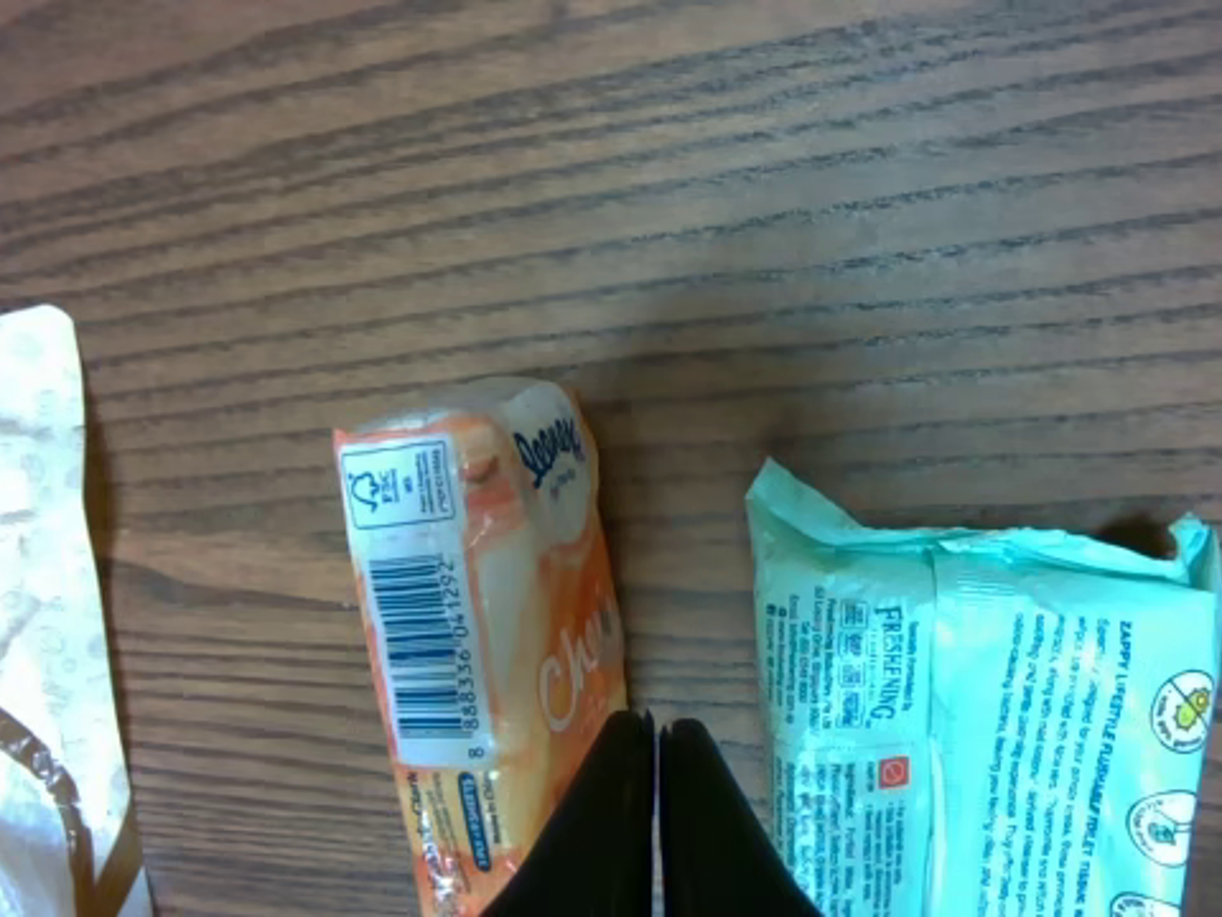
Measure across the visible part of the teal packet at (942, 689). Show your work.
Physical size ≈ 6.9 cm
Edges: (762, 689), (1215, 689)
Apparent size = 1215 - 762 = 453 px
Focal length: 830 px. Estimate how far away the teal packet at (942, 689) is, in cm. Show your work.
Depth = focal length * physical size / apparent size = 830 * 6.9 / 453 = 12.6 cm
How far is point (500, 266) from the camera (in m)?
0.16
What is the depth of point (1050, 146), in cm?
14.5
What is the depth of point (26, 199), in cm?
17.0
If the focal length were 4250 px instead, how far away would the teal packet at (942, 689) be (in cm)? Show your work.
Depth = focal length * physical size / apparent size = 4250 * 6.9 / 453 = 64.7 cm
